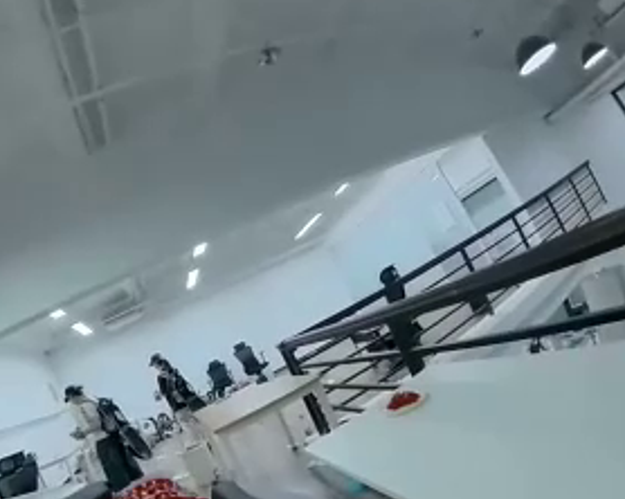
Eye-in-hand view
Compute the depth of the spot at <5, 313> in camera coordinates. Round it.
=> 2.0 m
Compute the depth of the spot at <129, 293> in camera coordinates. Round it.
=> 5.5 m
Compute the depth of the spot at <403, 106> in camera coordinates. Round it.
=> 4.6 m
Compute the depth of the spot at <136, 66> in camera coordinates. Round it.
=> 2.5 m
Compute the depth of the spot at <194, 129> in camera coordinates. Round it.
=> 3.3 m
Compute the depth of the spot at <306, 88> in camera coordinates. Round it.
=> 4.0 m
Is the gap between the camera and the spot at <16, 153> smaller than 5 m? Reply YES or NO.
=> YES
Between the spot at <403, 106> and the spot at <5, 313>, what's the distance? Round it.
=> 5.0 m
